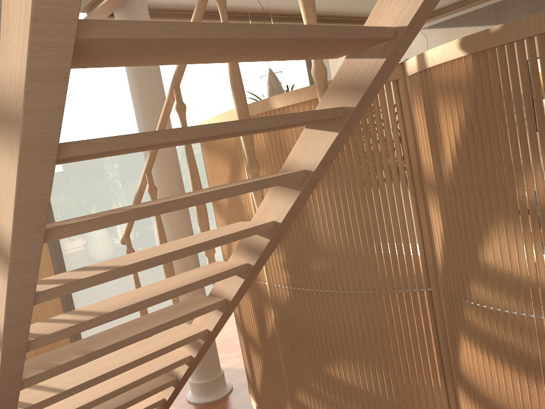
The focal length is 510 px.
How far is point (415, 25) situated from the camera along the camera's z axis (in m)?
1.33

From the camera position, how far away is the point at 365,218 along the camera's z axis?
1846 millimetres

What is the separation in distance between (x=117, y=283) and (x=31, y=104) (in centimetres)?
406

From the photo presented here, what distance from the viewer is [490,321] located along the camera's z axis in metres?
1.53

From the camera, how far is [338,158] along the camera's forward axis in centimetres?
186

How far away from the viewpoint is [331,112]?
148cm

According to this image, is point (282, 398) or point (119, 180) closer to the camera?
point (282, 398)

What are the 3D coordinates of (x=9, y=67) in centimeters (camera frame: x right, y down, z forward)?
(-43, -23, 84)

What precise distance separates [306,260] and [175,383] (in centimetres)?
122

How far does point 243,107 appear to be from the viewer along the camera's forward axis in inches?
75.2

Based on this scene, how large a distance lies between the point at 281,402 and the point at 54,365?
1.07 meters

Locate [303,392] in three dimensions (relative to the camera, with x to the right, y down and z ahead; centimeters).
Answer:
(13, 81, 222)

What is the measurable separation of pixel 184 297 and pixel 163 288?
1.27 metres

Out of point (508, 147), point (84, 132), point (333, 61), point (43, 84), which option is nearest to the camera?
point (43, 84)

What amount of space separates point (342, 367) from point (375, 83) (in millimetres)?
1142

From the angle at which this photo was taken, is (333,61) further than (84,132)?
Yes

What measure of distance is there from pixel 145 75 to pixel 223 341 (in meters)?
2.23

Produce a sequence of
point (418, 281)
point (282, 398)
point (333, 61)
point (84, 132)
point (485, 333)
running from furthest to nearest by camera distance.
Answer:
point (333, 61), point (84, 132), point (282, 398), point (418, 281), point (485, 333)

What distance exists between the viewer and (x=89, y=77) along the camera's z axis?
4580mm

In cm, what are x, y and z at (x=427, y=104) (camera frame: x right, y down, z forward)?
(48, -31, 158)

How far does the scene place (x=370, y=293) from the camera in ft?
6.19

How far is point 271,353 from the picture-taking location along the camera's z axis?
2372 millimetres
